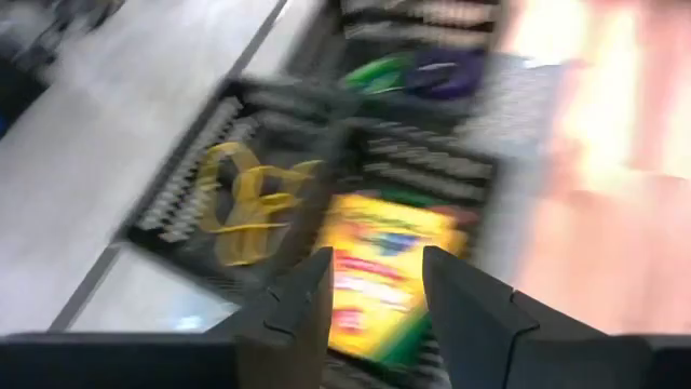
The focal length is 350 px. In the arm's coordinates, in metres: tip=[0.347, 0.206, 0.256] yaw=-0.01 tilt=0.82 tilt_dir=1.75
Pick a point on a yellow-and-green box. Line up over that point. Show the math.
Yellow-and-green box: at (380, 265)
Spot straight below the gripper: (402, 308)
Error right in the picture ≈ -0.012 m
Error up in the picture ≈ 0.026 m
Picture right, in the arm's axes = (cos(yaw), sin(yaw)) = (cos(-0.01), sin(-0.01)) = (1.000, -0.010)
Picture up, in the arm's axes = (-sin(yaw), cos(yaw)) = (0.010, 1.000)
Move = error right · picture right + error up · picture up = -0.012 · (1.000, -0.010) + 0.026 · (0.010, 1.000) = (-0.012, 0.026) m
Goal = tip + move = (0.347, 0.206) + (-0.012, 0.026) = (0.335, 0.232) m
Distance to move = √((-0.012)² + 0.026²) = 0.029 m
Lined up already (within 0.02 m)? 0.029 ≥ 0.02, so no
